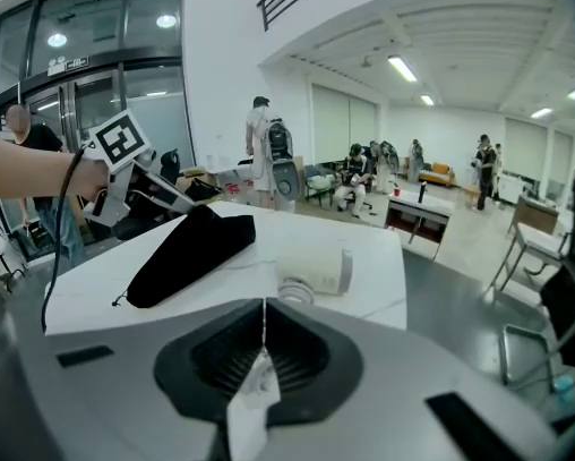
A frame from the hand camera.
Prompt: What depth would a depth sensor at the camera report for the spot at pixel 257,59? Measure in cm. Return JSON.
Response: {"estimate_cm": 195}

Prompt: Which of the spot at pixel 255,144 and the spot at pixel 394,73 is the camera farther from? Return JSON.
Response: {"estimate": "spot at pixel 394,73"}

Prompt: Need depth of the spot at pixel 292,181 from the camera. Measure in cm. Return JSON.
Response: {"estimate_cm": 187}

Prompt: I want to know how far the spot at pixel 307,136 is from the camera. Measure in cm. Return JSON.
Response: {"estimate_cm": 318}

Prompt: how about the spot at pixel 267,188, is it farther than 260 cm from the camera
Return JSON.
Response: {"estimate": false}

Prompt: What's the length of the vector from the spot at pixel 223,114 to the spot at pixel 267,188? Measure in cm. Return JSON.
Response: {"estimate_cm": 141}

